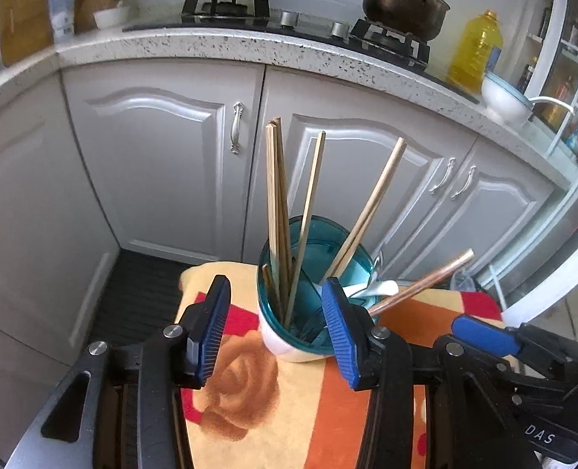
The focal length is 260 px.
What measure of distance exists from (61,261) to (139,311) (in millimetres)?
316

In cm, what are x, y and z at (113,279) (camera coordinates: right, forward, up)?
(-60.7, 74.5, -16.5)

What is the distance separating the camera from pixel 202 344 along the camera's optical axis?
2.93 inches

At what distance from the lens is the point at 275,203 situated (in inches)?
7.48

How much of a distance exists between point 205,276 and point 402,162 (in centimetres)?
42.8

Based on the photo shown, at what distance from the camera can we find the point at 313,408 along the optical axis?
0.839 ft

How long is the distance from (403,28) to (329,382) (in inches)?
28.24

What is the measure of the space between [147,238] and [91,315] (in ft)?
1.072

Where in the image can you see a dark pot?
[404,0]

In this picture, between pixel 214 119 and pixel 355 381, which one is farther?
pixel 214 119

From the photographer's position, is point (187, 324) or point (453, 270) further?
point (453, 270)

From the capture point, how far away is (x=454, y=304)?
15.05 inches

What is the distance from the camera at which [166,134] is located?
44.5cm

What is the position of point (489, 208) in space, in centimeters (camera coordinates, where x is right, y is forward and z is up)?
(55.6, 55.5, 6.3)

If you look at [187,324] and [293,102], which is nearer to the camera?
[187,324]

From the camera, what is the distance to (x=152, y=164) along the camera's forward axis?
0.504m

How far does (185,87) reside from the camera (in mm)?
370

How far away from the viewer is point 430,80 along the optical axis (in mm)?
381
